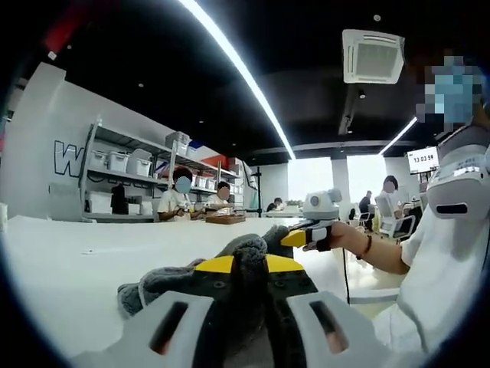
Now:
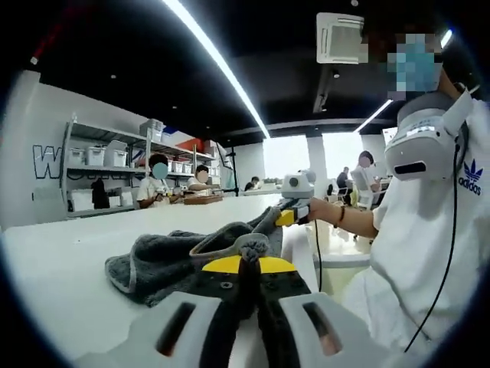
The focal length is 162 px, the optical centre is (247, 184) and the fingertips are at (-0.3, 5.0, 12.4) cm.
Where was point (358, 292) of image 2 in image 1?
[384, 332]
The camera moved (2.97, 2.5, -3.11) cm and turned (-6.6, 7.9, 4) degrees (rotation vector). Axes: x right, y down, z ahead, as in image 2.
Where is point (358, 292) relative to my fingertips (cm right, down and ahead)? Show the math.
In image 1: (384, 332)
Lens distortion: too large to triangulate
Estimated depth: about 19.2 cm
Right of the camera: about 20.1 cm
Down from the camera: about 19.6 cm
Offset = (right, down, depth) - fingertips = (20.1, 19.6, 19.2) - (-0.3, 5.0, 12.4) = (20.4, 14.6, 6.8) cm
Between the fingers? no
